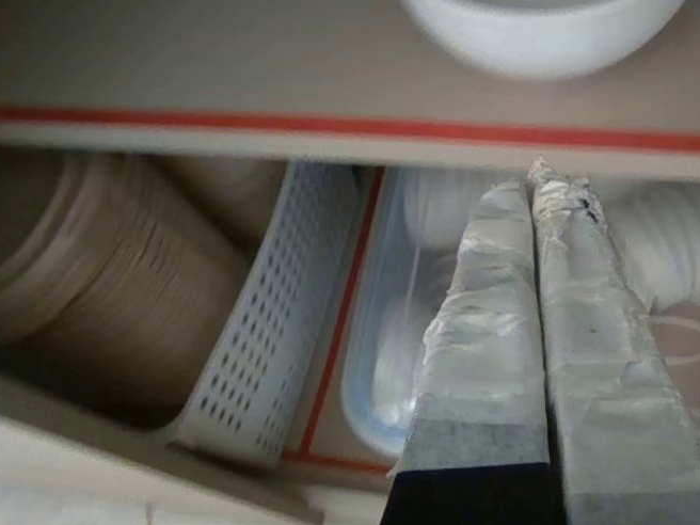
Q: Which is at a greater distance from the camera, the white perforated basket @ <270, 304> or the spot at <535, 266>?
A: white perforated basket @ <270, 304>
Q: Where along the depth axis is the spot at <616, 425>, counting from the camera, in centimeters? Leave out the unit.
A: 7.3
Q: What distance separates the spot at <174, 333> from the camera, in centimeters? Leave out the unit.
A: 49.8
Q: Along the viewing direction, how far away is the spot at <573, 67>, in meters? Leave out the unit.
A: 0.235
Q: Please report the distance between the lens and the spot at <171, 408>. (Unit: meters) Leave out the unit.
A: 0.536
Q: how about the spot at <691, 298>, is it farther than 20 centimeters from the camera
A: yep
